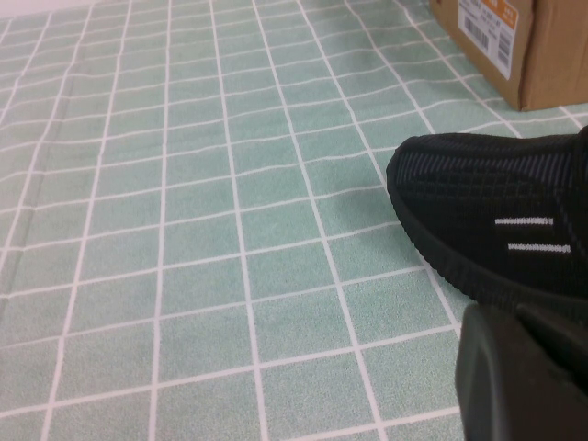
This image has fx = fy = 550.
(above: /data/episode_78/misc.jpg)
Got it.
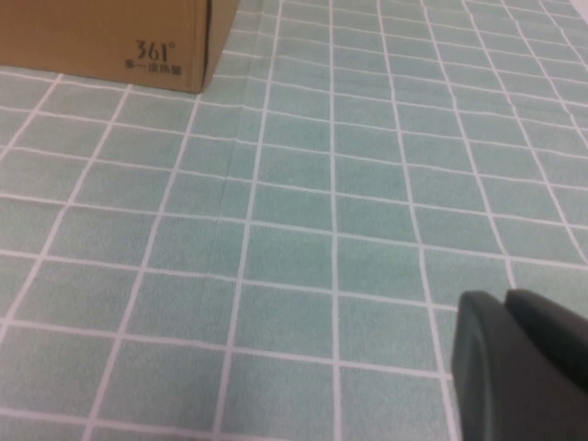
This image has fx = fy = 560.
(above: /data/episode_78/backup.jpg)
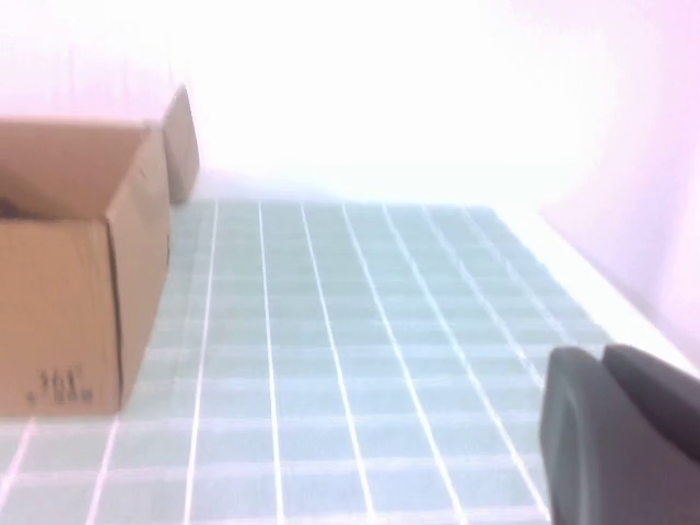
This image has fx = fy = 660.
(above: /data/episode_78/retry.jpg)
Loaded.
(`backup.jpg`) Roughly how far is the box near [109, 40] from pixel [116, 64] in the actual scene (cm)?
1.7 centimetres
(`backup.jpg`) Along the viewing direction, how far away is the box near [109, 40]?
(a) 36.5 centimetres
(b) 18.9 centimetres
a
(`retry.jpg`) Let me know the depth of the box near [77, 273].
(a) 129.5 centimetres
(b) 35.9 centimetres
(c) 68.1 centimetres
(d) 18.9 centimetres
b
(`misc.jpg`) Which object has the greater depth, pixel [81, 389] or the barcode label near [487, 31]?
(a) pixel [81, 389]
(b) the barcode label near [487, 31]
b
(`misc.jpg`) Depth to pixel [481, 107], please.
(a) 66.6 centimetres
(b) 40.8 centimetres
b
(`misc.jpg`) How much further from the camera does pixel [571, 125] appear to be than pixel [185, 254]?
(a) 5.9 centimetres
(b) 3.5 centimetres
a
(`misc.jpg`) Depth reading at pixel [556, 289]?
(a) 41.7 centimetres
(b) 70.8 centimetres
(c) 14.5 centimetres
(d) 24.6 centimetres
d
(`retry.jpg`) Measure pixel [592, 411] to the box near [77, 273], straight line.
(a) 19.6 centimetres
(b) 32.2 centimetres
b
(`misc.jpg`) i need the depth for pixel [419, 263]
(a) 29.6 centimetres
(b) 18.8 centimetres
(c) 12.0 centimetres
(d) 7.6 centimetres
a
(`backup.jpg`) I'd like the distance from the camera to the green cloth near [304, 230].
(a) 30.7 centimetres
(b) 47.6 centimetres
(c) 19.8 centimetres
a
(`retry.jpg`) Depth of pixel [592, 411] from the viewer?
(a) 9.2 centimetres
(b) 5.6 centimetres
a
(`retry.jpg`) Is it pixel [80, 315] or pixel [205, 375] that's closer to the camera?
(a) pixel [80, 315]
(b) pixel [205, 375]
a
